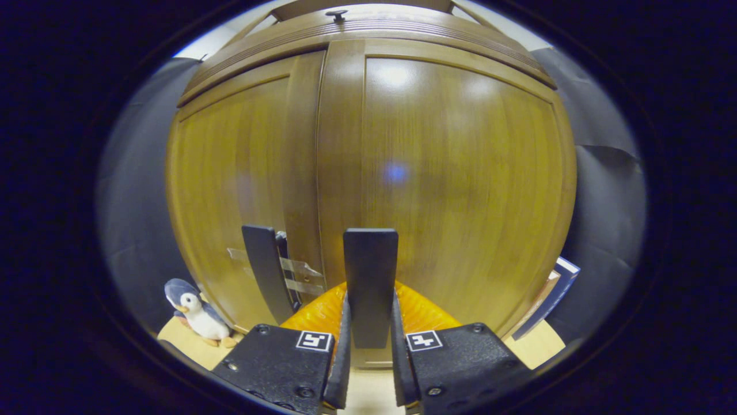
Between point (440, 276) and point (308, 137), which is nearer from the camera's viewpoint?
point (308, 137)

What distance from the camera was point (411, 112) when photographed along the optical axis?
11.0cm

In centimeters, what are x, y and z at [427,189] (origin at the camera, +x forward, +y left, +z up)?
(12.5, -4.1, 1.7)

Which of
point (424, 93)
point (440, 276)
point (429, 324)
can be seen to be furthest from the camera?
point (440, 276)

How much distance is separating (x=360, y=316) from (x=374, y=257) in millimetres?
57

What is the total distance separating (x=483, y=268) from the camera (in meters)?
0.145

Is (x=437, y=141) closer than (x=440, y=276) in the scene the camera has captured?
Yes

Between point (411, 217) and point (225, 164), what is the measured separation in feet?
0.554

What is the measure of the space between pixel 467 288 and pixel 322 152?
18.6 centimetres

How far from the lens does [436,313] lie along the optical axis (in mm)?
86

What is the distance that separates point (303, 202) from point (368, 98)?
98mm

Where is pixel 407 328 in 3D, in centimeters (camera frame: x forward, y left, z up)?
(7.6, -2.0, -6.8)

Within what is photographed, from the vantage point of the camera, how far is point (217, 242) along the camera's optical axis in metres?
0.143

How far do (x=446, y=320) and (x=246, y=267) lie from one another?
0.180m

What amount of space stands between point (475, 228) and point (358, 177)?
0.104 meters

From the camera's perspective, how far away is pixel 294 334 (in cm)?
6.3

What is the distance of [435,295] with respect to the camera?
152 mm

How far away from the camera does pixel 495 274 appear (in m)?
0.146

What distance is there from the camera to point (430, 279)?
0.147m

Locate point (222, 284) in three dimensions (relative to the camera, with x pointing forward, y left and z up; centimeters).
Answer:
(16.0, 18.6, -10.5)

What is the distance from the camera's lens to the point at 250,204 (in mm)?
131

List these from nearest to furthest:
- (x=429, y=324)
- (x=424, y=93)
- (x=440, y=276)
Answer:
(x=429, y=324) < (x=424, y=93) < (x=440, y=276)

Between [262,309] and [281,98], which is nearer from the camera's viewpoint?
[281,98]
